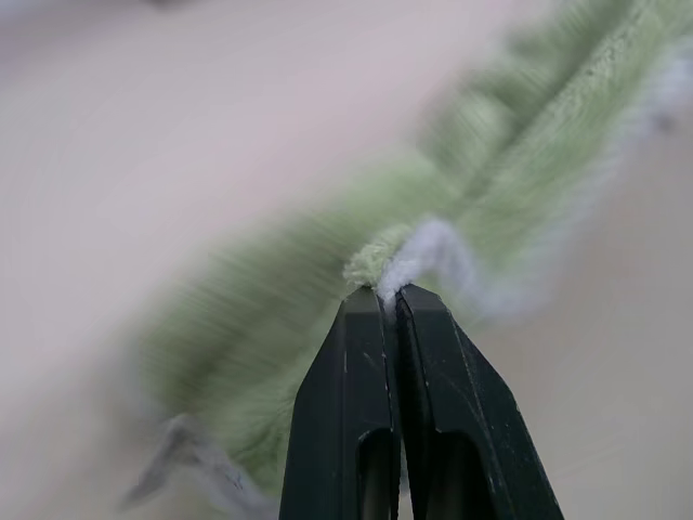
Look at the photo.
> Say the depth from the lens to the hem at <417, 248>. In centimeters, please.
10.3
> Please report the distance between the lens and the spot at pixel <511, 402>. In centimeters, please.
6.3
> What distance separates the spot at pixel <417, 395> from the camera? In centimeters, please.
6.5
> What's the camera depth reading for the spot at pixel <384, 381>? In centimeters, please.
6.4
